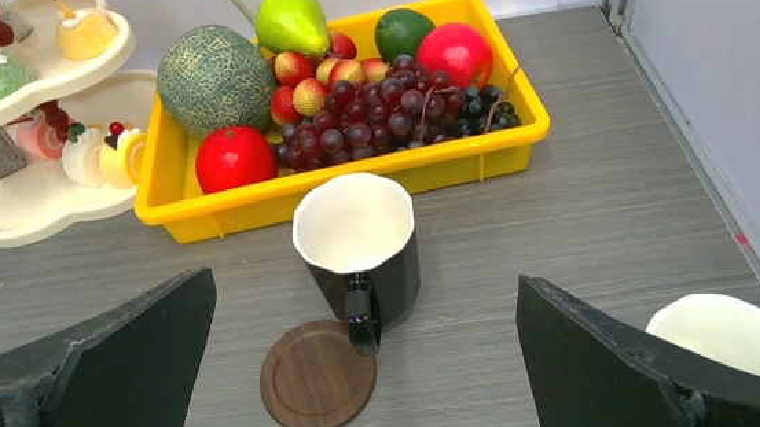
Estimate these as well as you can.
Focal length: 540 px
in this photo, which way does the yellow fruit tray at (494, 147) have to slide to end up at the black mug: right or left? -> Left.
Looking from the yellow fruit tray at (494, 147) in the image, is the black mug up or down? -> Down.
